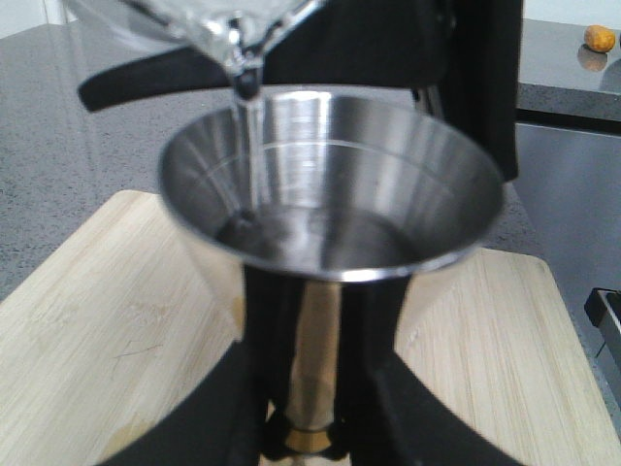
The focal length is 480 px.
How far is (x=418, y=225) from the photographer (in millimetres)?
83

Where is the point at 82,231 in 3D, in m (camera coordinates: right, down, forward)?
(-0.132, 0.010, 0.278)

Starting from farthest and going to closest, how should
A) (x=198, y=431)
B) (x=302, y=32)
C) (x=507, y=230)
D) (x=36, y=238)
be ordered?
(x=507, y=230), (x=36, y=238), (x=302, y=32), (x=198, y=431)

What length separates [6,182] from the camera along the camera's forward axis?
1.150 feet

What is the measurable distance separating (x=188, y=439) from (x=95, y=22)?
72 mm

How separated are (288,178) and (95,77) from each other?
0.044 m

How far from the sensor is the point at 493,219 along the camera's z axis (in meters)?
0.063

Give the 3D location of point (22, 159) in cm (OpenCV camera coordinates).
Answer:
(-22.7, -4.2, 38.0)

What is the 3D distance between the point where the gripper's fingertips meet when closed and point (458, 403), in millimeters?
116

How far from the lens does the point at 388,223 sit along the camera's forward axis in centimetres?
8.6

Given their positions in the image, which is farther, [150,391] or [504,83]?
[150,391]

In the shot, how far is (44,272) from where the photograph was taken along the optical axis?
0.813 feet

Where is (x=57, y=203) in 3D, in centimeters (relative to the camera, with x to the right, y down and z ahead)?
(-17.5, -0.7, 33.4)

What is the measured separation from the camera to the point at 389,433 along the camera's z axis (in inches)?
2.69

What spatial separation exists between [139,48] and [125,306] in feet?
0.553

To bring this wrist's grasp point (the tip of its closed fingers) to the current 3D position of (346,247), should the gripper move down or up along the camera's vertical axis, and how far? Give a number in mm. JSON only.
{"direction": "up", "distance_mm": 27}

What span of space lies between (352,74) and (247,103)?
26mm

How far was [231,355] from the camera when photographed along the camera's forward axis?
3.57 inches

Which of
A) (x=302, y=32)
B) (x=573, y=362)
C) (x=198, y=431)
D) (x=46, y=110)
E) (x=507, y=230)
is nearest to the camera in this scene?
(x=198, y=431)

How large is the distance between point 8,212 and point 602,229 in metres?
0.862

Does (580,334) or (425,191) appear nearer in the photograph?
(425,191)

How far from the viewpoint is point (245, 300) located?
56mm

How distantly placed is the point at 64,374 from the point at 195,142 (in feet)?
0.554

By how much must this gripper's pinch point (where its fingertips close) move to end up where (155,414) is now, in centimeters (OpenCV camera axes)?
(-6.0, 4.5, 7.0)

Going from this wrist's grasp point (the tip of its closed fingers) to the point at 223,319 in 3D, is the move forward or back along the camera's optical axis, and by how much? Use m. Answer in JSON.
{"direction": "forward", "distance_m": 0.114}

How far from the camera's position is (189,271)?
0.258m

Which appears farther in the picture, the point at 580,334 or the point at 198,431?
the point at 580,334
